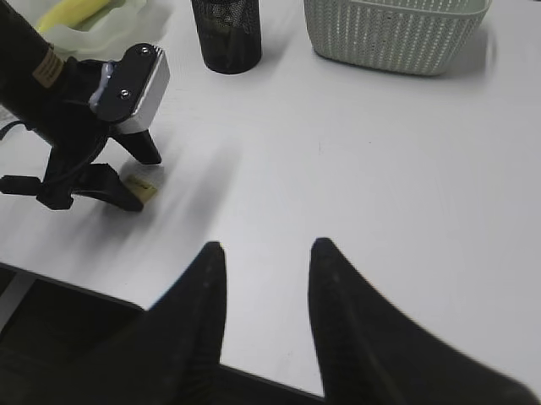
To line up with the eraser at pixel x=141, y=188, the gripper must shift left.
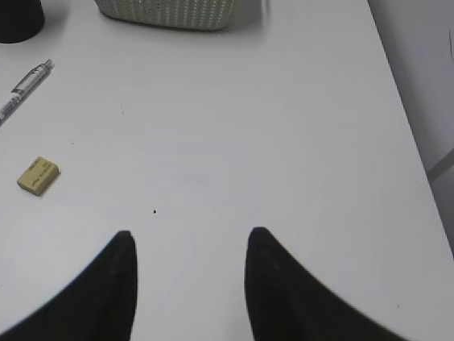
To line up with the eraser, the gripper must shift left.
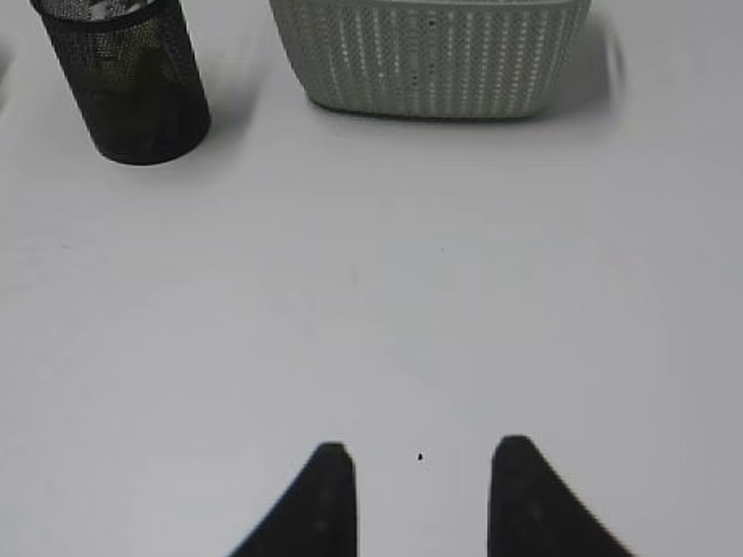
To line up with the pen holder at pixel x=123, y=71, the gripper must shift left.
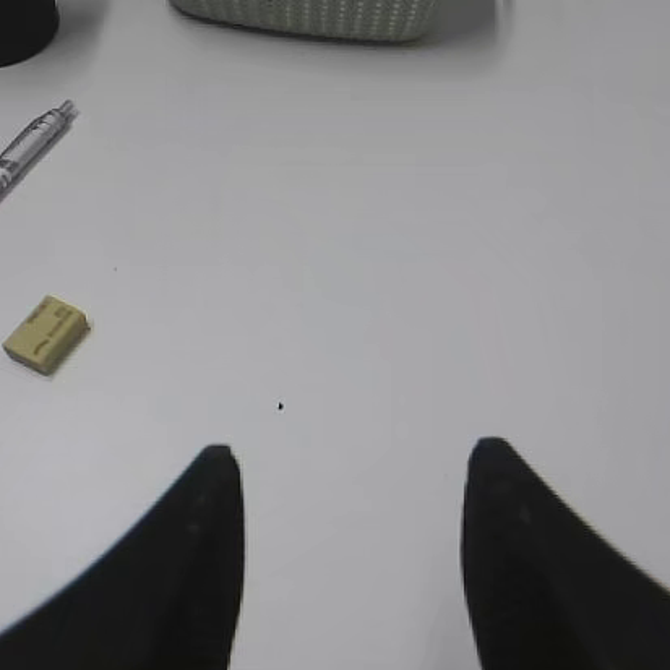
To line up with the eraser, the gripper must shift left.
